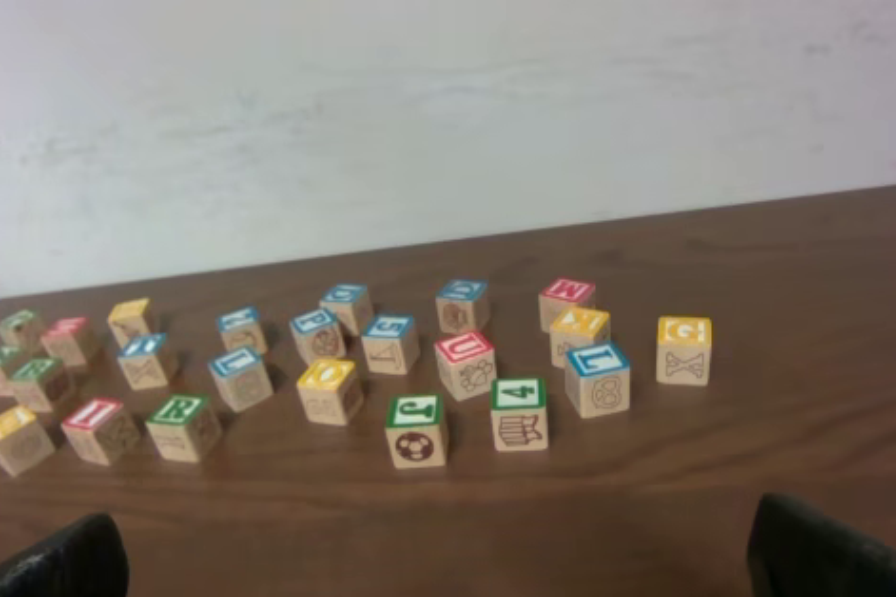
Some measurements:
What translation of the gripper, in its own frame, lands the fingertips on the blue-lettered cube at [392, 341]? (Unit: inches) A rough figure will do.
left 1 / down 4 / forward 12
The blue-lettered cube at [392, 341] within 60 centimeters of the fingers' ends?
yes
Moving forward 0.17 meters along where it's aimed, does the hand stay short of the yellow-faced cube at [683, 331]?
yes
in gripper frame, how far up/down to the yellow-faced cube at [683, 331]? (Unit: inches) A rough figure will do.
down 3
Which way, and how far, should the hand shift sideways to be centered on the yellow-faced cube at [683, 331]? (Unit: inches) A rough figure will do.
right 6
